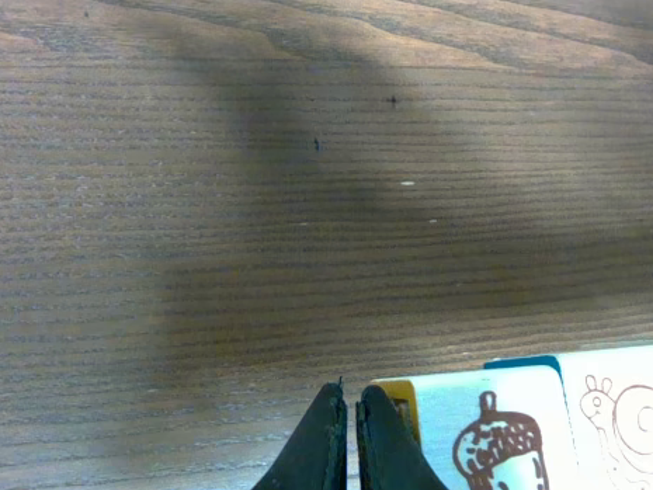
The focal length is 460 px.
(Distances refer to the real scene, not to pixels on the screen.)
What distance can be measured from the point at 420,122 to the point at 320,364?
0.104 metres

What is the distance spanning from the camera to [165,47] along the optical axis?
6.79 inches

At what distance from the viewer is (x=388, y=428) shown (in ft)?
0.235

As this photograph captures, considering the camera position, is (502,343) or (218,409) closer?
(218,409)

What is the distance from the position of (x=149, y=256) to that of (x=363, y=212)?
0.251 ft

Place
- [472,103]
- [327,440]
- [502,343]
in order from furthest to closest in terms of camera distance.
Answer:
[472,103]
[502,343]
[327,440]

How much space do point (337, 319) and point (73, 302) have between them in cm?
8.6

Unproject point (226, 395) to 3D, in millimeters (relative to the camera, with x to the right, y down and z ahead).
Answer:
(-32, 49, 151)

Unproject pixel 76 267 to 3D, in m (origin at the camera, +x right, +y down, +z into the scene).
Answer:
(-0.080, 0.007, 0.151)

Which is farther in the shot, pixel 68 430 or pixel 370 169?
pixel 370 169

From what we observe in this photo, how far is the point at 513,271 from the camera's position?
7.10 inches

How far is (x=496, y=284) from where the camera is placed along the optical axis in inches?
6.99

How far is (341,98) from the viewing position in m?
0.182

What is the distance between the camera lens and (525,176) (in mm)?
191

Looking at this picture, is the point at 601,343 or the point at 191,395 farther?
the point at 601,343

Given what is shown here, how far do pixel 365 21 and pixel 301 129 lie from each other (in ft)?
0.193

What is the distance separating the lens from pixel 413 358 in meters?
0.165

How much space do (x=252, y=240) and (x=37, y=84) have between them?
9.0 cm

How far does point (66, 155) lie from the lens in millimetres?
158

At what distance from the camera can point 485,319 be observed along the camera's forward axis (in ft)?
0.570

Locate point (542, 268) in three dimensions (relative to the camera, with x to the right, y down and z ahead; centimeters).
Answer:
(9.0, 1.0, 18.3)

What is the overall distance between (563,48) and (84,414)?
24.6cm

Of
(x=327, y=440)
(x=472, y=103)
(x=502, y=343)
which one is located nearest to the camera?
(x=327, y=440)
